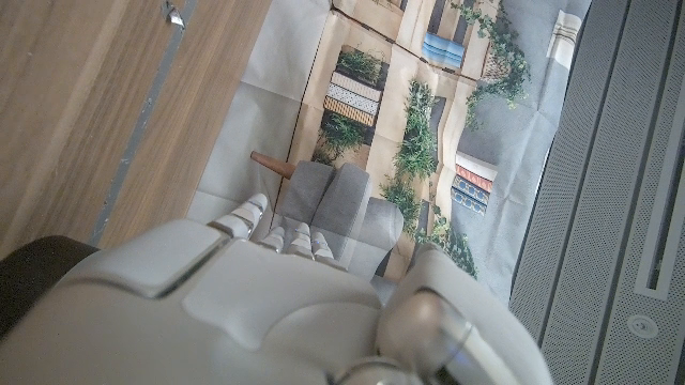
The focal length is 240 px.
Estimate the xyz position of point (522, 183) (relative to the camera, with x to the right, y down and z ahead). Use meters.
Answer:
(0.535, -0.049, 0.719)

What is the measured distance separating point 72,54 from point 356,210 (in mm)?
470

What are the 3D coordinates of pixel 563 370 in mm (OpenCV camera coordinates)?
(978, 705, 1069)

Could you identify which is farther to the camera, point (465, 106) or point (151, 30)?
point (465, 106)

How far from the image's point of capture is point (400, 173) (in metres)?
0.594

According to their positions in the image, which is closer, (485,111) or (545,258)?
(485,111)

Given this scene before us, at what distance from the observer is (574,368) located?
1048mm

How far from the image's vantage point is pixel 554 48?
697 millimetres

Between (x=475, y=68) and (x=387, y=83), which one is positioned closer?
(x=387, y=83)

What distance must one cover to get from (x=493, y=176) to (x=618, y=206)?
96.7 centimetres

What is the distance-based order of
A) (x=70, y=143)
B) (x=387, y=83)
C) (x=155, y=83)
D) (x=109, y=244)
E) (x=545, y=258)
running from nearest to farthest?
(x=70, y=143) < (x=155, y=83) < (x=109, y=244) < (x=387, y=83) < (x=545, y=258)

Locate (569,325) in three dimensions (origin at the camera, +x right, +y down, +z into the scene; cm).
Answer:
(102.5, 52.8, 108.8)

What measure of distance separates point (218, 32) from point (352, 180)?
0.346 meters

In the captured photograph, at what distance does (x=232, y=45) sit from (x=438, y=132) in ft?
1.721

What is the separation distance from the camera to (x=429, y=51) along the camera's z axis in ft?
2.209

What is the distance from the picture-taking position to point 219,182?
0.531 metres

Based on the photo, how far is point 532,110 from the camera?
0.693 meters

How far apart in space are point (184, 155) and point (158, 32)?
0.659ft

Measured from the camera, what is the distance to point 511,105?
686 mm

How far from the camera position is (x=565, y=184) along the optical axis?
118.0 centimetres

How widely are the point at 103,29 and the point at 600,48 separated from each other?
1.942 metres

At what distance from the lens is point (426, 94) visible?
0.659 metres

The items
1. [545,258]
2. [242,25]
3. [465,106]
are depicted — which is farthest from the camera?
[545,258]
